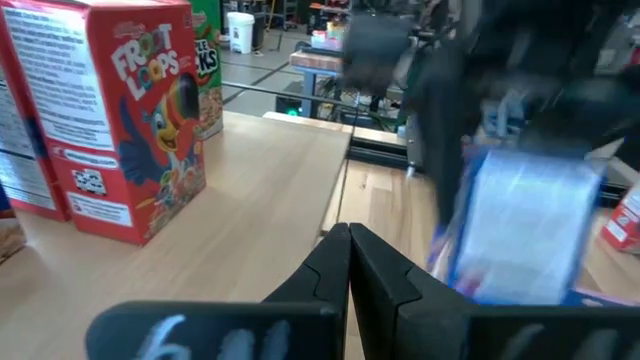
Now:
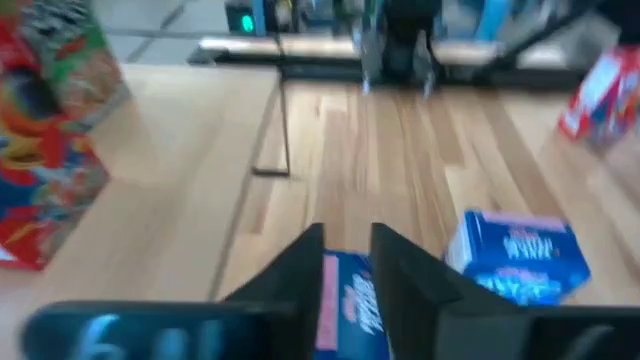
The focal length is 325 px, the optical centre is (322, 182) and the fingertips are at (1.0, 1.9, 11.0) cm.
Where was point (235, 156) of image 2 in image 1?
[315, 188]
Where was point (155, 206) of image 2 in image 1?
[243, 215]
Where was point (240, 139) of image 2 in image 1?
[319, 176]
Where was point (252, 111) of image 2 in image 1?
[328, 158]
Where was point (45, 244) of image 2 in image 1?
[154, 222]
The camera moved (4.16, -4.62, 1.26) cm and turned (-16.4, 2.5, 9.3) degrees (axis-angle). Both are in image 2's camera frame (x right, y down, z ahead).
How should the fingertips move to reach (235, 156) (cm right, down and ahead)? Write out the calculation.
In image 1: (315, 188)
Lens distortion: small
Without the rotation = (315, 188) rotated by (16.4, -2.5, -9.3) degrees = (294, 95)
Shift in y = 95 − 156 = -61 px
Pixels from centre = 95 − 182 = -87 px
Depth = (focal length × move down − pixels from centre × move ahead) ÷ shift = (325 × (-4.62) − (-87) × 1.26) ÷ (-61) = (-1501.5 − (-109.62)) ÷ (-61) = -1391.88 ÷ (-61) = 22.8 cm
Right of the camera = (x − centre x) × depth ÷ focal length = (235 − 322) × 22.8 ÷ 325 = -6.1 cm
Down from the camera = (y − centre y) × depth ÷ focal length = (156 − 182) × 22.8 ÷ 325 = -1.8 cm
From the fingertips = (right, down, depth) − fingertips = (-6.1, -1.8, 22.8) − (1.0, 1.9, 11.0) = (-7.1, -3.7, 11.8) cm
Between the fingers? no
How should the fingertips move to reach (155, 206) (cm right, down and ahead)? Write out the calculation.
In image 1: (243, 215)
Lens distortion: small
Without the rotation = (243, 215) rotated by (16.4, -2.5, -9.3) degrees = (226, 135)
Shift in x = 226 − 155 = 71 px
Pixels from centre = 226 − 322 = -96 px
Depth = (focal length × move right − pixels from centre × move ahead) ÷ shift = (325 × 4.16 − (-96) × 1.26) ÷ 71 = (1352 − (-120.96)) ÷ 71 = 1472.96 ÷ 71 = 20.7 cm
Right of the camera = (x − centre x) × depth ÷ focal length = (155 − 322) × 20.7 ÷ 325 = -10.6 cm
Down from the camera = (y − centre y) × depth ÷ focal length = (206 − 182) × 20.7 ÷ 325 = 1.5 cm
From the fingertips = (right, down, depth) − fingertips = (-10.6, 1.5, 20.7) − (1.0, 1.9, 11.0) = (-11.6, -0.4, 9.7) cm
Between the fingers? no
